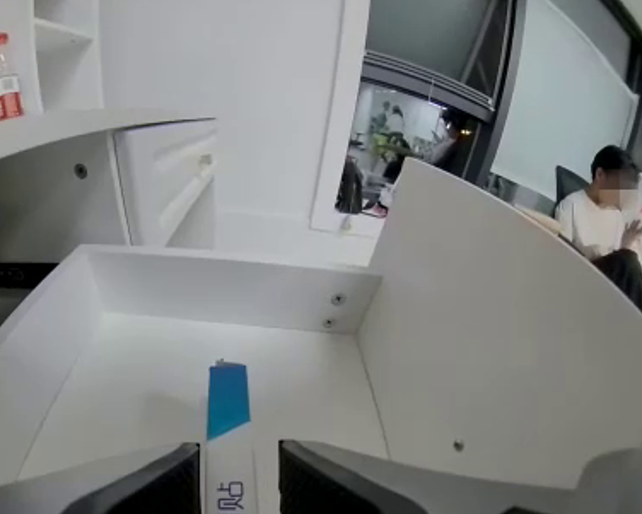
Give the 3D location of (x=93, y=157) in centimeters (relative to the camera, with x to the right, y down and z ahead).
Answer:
(-18.9, -10.0, 16.7)

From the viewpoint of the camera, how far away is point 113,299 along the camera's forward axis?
20.7cm

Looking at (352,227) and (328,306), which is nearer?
(328,306)

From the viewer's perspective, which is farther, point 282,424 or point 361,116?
point 361,116

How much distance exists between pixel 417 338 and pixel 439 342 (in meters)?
0.02

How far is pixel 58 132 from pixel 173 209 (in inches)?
9.73

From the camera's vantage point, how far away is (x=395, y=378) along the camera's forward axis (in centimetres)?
20.1

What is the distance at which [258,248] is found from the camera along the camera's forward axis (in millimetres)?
1260

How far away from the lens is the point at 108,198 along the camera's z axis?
187mm

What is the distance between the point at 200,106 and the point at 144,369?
40.87 inches

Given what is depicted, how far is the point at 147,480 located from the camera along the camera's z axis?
4.5cm

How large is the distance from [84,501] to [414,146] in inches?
70.96

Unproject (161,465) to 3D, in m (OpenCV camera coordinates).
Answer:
(-0.049, 0.069, 0.056)

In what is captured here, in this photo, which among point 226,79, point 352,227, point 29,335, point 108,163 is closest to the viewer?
point 29,335

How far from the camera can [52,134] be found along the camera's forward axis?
84 mm

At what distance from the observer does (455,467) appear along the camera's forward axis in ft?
0.39

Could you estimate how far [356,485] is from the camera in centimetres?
5.7

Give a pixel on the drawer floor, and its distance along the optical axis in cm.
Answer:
(120,385), 15.1 cm
